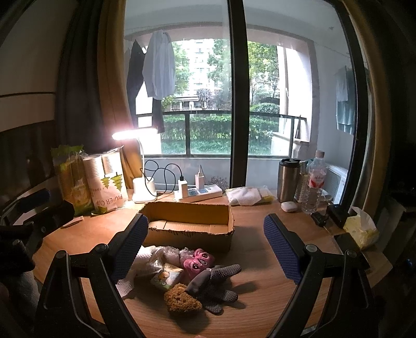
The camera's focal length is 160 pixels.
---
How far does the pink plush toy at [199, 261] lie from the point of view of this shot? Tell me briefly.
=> About 11.8 inches from the camera.
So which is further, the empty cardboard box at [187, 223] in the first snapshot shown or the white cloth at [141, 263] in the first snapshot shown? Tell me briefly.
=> The empty cardboard box, it's more distant.
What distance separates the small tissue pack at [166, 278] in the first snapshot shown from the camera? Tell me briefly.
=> Approximately 10.3 inches.
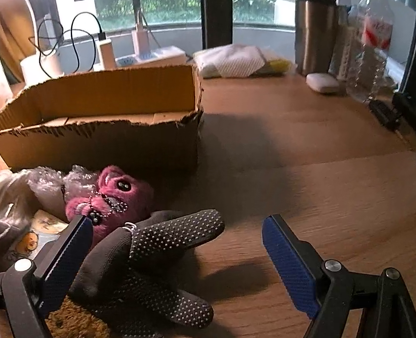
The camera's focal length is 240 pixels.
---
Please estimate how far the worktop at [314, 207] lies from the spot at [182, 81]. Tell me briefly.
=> I get 8.6 inches.
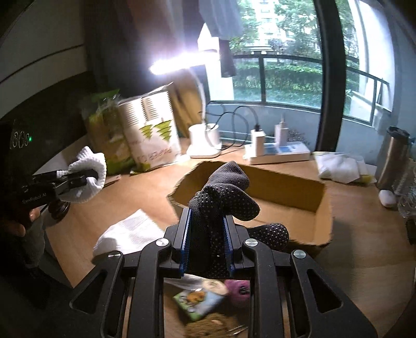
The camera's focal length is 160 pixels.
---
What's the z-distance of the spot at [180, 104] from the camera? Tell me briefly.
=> It's roughly 19.6 inches from the lens.
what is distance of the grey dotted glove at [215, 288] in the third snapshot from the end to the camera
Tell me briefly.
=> 9.8 inches, roughly.
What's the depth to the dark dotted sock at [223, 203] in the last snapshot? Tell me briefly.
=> Roughly 4.5 inches.
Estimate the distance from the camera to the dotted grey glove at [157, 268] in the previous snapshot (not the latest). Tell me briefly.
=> The depth is 6.2 inches.
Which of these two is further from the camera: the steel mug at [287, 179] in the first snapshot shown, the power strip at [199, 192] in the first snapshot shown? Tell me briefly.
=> Looks like the power strip.
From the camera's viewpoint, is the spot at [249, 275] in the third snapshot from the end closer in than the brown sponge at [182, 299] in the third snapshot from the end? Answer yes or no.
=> No.
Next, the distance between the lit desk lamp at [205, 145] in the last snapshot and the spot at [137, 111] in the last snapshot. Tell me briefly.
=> They're about 9.0 inches apart.
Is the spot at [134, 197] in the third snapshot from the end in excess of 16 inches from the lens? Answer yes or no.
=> Yes.
